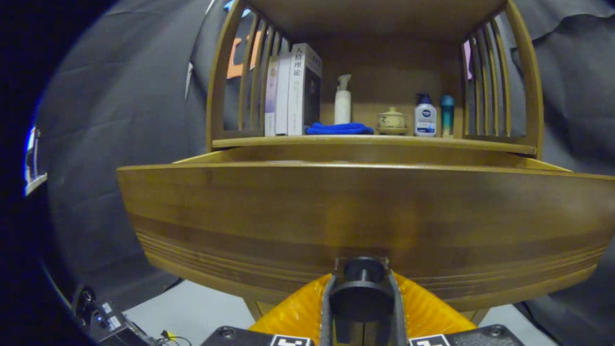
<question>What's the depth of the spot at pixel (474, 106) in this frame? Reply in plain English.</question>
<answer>That's 45.4 centimeters.</answer>
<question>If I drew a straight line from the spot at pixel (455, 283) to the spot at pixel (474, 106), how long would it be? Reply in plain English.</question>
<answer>About 55.1 centimeters, straight-line.</answer>
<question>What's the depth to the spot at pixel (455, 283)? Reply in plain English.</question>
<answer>Roughly 12.5 centimeters from the viewpoint.</answer>
